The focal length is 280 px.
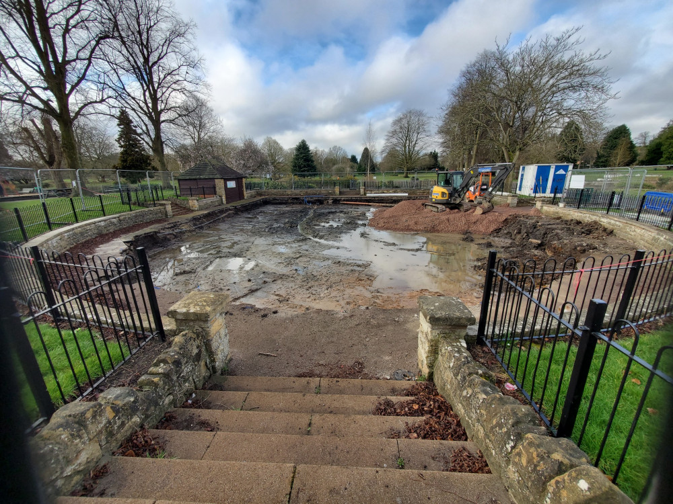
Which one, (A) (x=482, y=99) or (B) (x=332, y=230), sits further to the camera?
(A) (x=482, y=99)

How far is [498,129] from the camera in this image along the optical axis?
969 inches

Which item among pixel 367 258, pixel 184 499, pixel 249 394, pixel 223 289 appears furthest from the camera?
pixel 367 258

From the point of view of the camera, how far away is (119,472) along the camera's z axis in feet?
5.79

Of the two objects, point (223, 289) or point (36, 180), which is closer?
point (223, 289)

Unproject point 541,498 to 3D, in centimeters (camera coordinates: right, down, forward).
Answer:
(103, 125, 139)

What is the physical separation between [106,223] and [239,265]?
8101mm

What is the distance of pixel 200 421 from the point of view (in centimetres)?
252

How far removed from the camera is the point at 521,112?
21250 mm

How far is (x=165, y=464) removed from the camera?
1.76m

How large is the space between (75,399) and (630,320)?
7.37m

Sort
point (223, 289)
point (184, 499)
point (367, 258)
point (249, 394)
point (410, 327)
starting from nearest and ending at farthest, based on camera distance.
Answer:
point (184, 499), point (249, 394), point (410, 327), point (223, 289), point (367, 258)

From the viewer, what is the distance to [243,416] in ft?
8.35

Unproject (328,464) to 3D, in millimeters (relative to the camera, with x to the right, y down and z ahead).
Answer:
(-55, 1519, 1974)

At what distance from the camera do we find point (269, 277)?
799cm

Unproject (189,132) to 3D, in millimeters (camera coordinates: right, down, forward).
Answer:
(-19460, -15809, 36500)

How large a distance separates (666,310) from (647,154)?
38.5 m

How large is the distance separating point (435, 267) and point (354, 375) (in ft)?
20.1

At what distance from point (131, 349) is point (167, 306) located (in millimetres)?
2816

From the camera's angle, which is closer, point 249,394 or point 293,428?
point 293,428

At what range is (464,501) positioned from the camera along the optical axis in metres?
1.53

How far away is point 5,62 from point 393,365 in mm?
25367

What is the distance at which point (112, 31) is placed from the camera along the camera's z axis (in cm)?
1888
